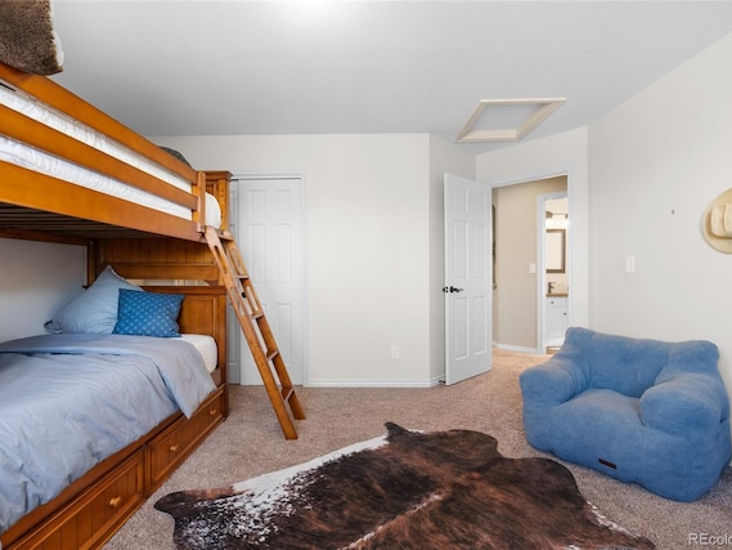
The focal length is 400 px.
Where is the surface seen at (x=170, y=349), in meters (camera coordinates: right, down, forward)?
(-1.11, 0.42, 2.24)

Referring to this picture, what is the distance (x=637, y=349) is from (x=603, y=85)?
1814mm

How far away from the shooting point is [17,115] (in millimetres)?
1181

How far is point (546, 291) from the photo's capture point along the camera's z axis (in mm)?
5109

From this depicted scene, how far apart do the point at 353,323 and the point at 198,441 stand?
1680 mm

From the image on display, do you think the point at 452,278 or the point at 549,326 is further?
the point at 549,326

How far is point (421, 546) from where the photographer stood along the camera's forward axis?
1.52 metres

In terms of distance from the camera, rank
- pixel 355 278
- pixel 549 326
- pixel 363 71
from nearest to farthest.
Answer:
1. pixel 363 71
2. pixel 355 278
3. pixel 549 326

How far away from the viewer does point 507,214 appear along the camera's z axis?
5483mm

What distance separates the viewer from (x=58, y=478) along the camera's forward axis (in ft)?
4.17

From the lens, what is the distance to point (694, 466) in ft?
5.92

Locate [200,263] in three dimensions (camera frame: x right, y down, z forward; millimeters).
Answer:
(-1301, -92, 3084)

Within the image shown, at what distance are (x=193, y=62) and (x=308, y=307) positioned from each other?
214cm

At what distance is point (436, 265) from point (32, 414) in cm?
317

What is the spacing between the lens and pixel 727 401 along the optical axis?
2.07 meters

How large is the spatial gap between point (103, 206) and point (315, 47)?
147 cm

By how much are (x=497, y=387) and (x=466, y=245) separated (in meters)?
1.39

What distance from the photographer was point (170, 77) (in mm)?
2611

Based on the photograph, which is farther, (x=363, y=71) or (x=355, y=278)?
(x=355, y=278)

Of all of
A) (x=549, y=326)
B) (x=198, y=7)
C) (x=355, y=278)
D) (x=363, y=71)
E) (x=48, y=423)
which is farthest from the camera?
(x=549, y=326)

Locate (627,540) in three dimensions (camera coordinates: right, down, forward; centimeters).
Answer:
(102, 103, 156)

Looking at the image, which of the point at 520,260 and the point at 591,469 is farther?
the point at 520,260

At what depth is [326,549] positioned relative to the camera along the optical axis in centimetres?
150
